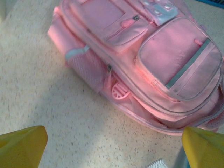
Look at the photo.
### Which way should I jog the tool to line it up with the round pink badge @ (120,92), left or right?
right

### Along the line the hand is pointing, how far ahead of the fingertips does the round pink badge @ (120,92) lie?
164 mm

